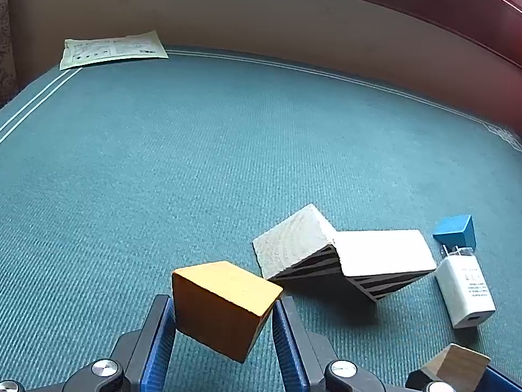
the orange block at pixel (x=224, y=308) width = 32 millimeters
